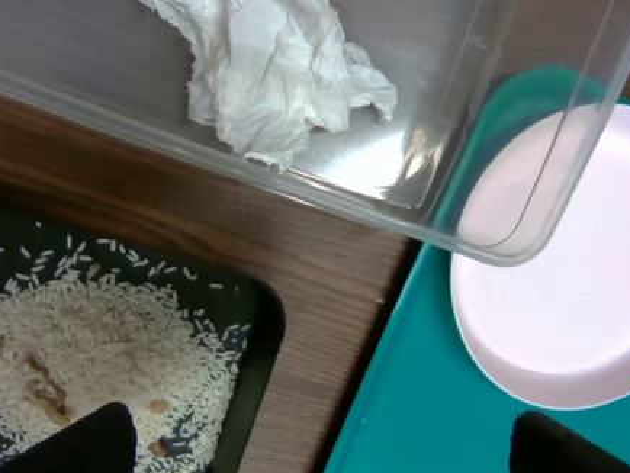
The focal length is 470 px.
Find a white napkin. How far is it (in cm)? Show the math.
Pixel: (283, 77)
Endpoints: (190, 94), (341, 29)
Apparent span = sqrt((341 - 190)^2 + (94 - 29)^2) = 164 px
Physical span ≈ 7.5 cm
Distance from the camera = focal length * physical span / apparent span = 470 * 7.5 / 164 = 21.5 cm
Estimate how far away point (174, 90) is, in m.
0.239
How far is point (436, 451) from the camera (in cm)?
30.8
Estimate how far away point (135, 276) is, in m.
0.249
